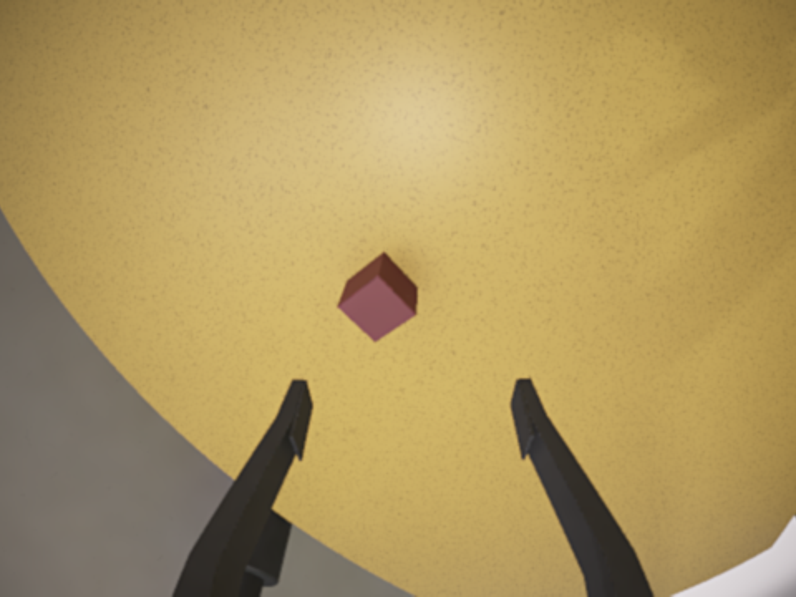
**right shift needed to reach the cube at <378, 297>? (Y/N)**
N

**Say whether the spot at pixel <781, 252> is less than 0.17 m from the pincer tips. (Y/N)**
N

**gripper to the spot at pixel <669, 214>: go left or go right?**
Right.

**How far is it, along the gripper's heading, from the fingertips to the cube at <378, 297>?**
Looks like 0.048 m.

